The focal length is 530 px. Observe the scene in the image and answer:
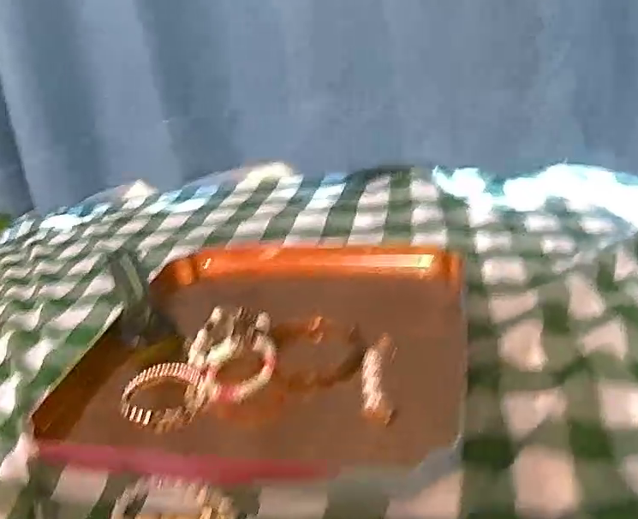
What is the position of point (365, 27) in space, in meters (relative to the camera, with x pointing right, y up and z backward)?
(0.050, 0.254, -0.530)

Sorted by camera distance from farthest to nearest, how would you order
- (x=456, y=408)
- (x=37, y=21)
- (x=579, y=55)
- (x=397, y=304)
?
(x=37, y=21), (x=579, y=55), (x=397, y=304), (x=456, y=408)

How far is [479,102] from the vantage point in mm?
528

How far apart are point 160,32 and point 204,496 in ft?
1.866

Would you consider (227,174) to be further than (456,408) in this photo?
Yes

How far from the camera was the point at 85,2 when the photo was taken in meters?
0.615

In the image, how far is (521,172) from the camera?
21.54 inches

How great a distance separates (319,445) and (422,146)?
40.9 centimetres

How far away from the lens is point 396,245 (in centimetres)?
42.6

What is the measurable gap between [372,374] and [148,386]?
0.144 meters

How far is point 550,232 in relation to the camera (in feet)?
1.513

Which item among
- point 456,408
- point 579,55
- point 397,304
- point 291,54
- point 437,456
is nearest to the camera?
point 437,456

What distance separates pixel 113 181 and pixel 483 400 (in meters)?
0.657

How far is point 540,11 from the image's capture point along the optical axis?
18.49 inches

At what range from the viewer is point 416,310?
0.360 metres

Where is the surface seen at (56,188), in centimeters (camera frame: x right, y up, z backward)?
(-37.8, 12.3, -70.8)

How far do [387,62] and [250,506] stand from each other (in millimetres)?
474

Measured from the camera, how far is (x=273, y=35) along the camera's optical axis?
1.900 ft

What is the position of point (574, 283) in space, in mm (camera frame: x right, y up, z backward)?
(180, -9, -343)

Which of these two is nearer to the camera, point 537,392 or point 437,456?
point 437,456

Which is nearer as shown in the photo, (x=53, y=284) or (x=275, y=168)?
(x=53, y=284)

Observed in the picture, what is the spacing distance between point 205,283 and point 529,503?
32.9 cm

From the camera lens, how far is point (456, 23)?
499 mm
